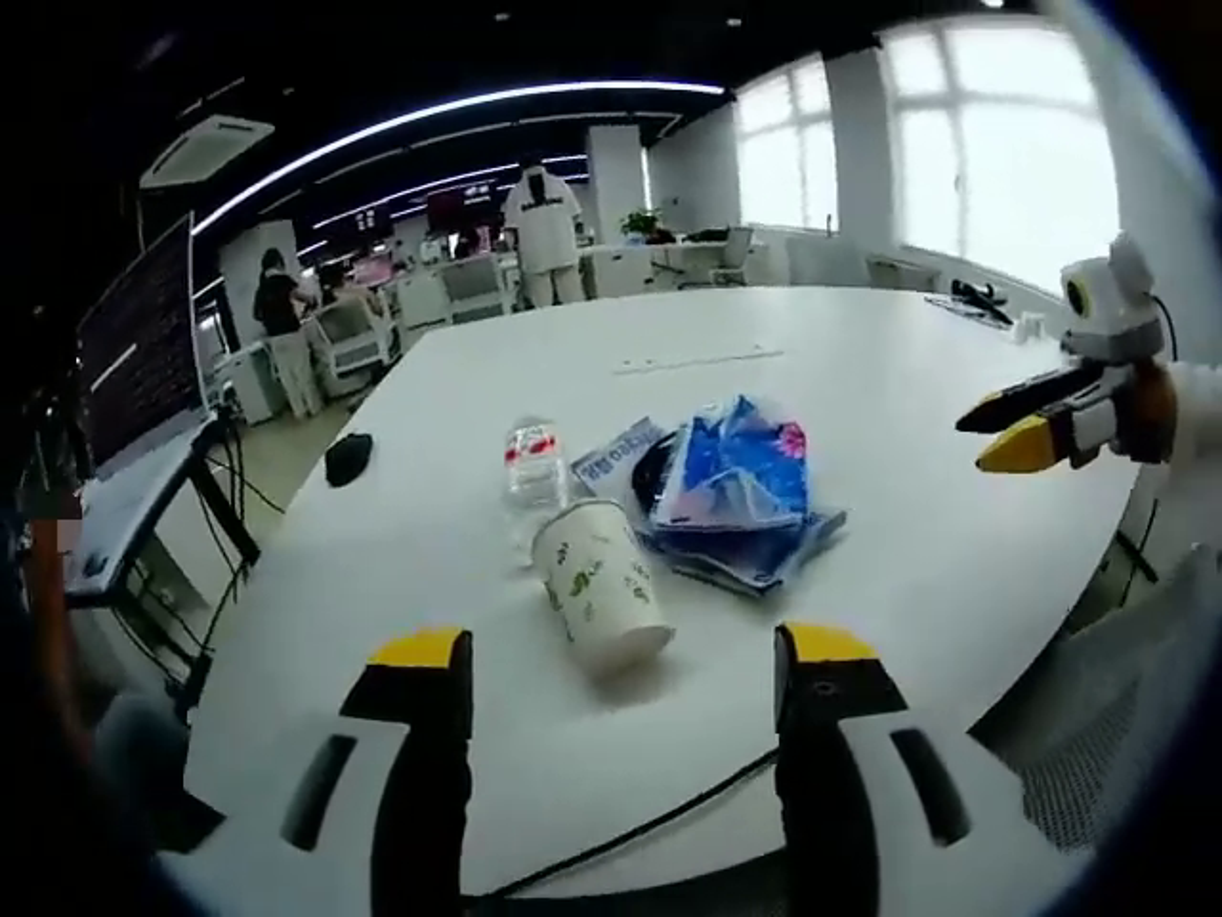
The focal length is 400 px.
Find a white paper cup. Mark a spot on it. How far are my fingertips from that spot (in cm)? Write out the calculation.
Where the fingertips would meet: at (616, 610), depth ≈ 12.4 cm
White paper cup: at (598, 583), depth ≈ 19.7 cm
Ahead = object depth − fingertip depth = 19.7 − 12.4 = 7.3 cm
Right of the fingertips ≈ -1.0 cm
Down from the fingertips ≈ 1.4 cm
Total distance = √(ahead² + right² + down²) = √(7.3² + (-1.0)² + 1.4²) = 7.5 cm
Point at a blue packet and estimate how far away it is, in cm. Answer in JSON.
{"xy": [734, 478], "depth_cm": 24.0}
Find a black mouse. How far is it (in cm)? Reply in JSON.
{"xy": [348, 459], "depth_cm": 41.0}
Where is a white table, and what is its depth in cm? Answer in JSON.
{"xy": [879, 344], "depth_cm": 66.0}
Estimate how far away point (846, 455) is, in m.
0.367
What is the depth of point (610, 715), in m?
0.187
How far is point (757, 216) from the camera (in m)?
3.838
